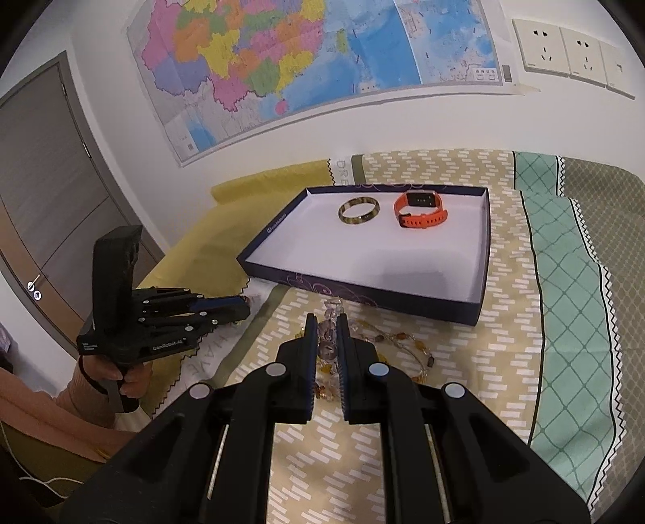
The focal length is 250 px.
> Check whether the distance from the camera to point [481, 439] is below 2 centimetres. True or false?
false
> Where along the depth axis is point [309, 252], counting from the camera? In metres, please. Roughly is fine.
About 0.33 metres from the camera.
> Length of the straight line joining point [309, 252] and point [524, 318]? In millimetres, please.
The distance is about 265 millimetres.
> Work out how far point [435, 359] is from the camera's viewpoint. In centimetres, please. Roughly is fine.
The camera is 17 centimetres from point [435, 359].
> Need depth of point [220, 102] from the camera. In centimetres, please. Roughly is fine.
48 centimetres, roughly.
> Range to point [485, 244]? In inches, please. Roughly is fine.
Roughly 9 inches.
